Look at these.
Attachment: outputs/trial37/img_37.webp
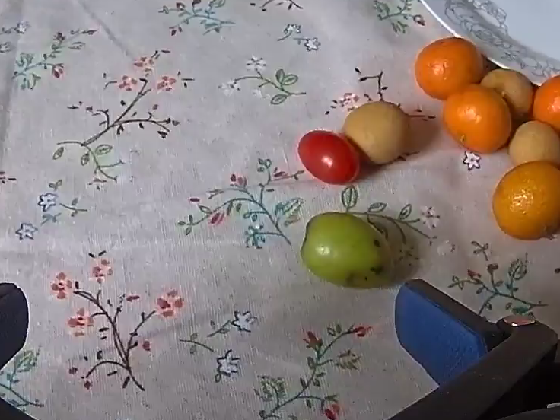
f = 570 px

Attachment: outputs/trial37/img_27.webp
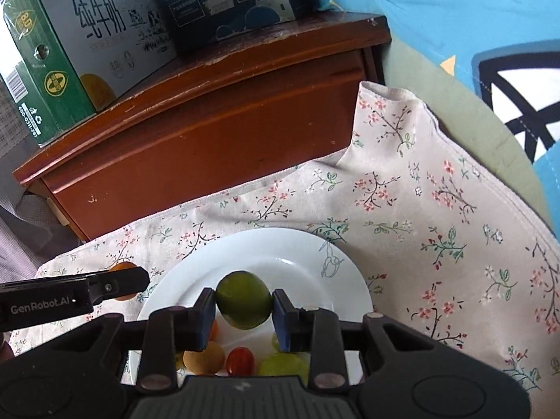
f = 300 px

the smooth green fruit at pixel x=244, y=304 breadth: 0.025 m
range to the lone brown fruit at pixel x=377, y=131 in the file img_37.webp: 0.242 m
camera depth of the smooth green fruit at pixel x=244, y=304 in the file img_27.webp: 0.133 m
